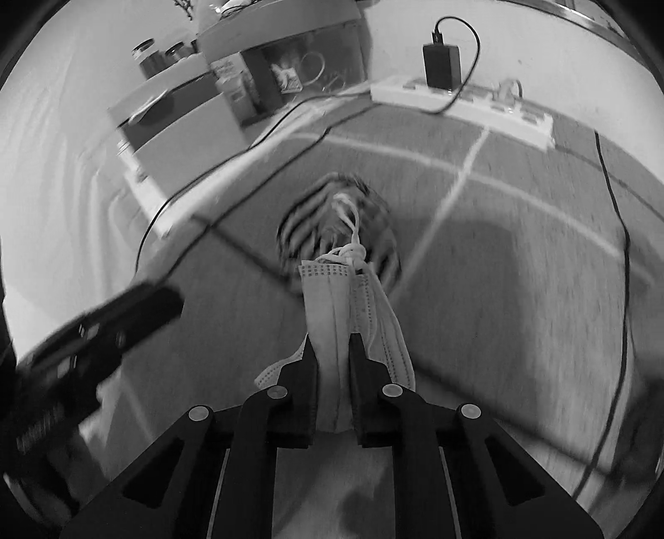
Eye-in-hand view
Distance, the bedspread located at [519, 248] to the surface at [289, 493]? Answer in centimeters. They're about 19.6 cm apart.
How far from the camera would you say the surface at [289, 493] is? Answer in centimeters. Somewhere near 9.3 cm.
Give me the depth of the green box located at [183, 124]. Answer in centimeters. The depth is 24.1 cm.
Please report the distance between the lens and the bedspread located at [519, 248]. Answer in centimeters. 13.2 cm.
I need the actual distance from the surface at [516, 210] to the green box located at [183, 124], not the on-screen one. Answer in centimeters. Looks like 36.7 cm.
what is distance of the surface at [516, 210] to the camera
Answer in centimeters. It's roughly 14.8 cm from the lens.
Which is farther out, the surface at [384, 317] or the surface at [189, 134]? I think the surface at [189, 134].
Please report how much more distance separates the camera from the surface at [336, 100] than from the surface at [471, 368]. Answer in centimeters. That's about 23.6 cm.
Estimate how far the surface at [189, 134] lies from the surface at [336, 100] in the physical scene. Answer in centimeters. Estimated: 23.6 cm.
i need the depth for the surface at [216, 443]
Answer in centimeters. Approximately 6.1 cm.
